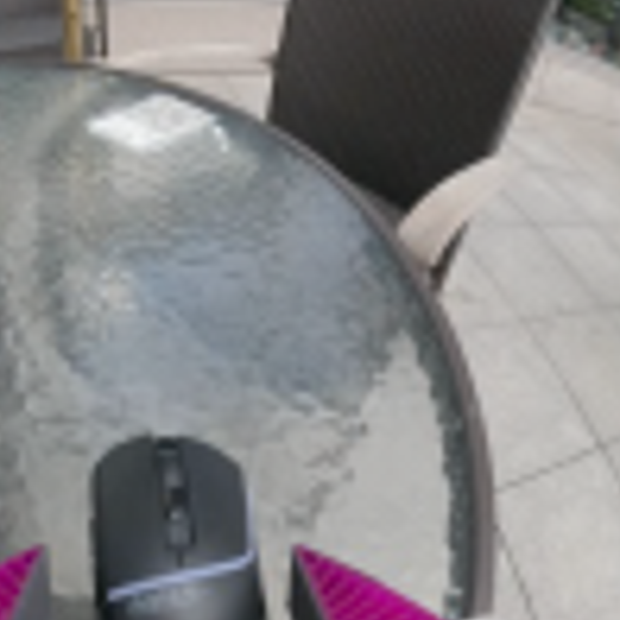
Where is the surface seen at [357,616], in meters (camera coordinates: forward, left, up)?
(0.115, -0.015, -0.070)

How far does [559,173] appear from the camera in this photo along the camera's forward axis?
2663 millimetres

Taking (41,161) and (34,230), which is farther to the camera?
(41,161)

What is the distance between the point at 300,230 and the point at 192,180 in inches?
3.67

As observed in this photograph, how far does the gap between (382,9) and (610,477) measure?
1.252m

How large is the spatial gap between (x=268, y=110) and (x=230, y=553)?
3.560 feet

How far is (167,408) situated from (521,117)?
3.570 meters

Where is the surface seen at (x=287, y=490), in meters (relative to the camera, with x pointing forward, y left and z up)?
(0.236, 0.007, -0.079)

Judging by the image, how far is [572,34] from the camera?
3452mm

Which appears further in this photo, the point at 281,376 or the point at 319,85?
the point at 319,85

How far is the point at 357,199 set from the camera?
41.9cm

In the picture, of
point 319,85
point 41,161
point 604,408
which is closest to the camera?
point 41,161

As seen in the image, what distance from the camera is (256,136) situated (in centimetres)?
46.8

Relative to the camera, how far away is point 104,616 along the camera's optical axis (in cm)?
15.3

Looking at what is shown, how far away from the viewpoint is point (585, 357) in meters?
1.620

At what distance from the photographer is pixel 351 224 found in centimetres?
39.3

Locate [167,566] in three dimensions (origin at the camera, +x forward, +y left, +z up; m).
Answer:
(0.160, 0.042, -0.082)

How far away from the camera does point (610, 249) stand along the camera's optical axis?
2185 millimetres

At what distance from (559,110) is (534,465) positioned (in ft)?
10.812

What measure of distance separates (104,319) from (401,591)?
20.4cm

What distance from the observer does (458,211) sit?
0.628 meters

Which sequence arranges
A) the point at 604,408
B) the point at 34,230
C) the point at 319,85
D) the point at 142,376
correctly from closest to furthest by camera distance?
1. the point at 142,376
2. the point at 34,230
3. the point at 319,85
4. the point at 604,408

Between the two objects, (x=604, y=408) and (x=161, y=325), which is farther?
(x=604, y=408)
